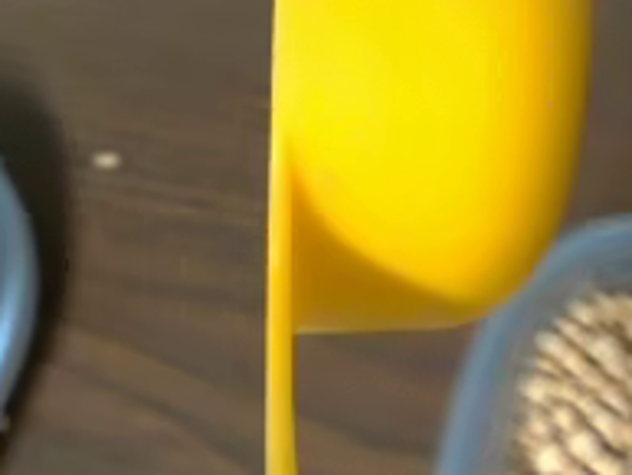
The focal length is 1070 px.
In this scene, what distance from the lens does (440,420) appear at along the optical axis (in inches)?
11.95

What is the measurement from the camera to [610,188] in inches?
12.71

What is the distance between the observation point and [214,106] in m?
0.37

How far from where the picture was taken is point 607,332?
0.25 m

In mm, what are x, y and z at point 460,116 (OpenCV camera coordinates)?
(15, -13, 112)

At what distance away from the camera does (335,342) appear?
32.1 centimetres

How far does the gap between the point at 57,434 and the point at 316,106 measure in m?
0.24

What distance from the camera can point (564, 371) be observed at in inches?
9.73

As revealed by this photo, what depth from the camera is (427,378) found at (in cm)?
31.0

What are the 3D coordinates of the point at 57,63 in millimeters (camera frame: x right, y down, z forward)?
(-96, -64, 391)

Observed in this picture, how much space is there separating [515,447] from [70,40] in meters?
0.24

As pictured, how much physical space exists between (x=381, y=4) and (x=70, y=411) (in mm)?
248

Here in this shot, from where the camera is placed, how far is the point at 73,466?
32.4 cm

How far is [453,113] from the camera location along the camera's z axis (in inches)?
4.41

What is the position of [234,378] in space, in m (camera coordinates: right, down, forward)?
(-0.025, 0.043, 0.324)
